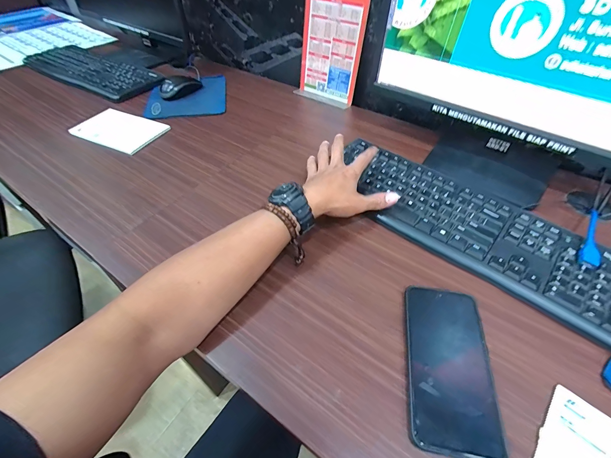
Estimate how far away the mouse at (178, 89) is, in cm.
70.0
